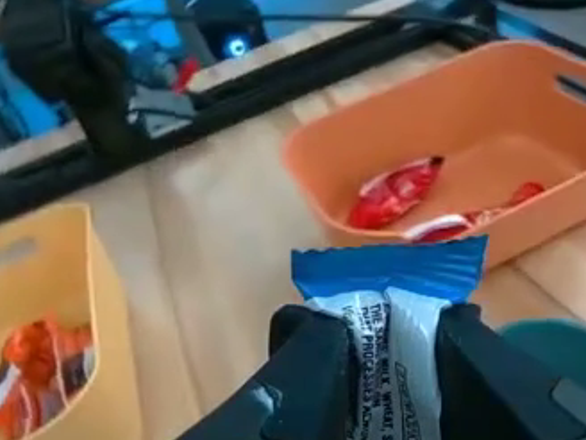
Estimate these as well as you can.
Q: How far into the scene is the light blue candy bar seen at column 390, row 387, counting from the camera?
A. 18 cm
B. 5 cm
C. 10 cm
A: C
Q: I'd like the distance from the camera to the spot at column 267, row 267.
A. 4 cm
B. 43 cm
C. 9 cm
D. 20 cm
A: B
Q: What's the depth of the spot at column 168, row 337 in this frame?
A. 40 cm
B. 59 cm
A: A
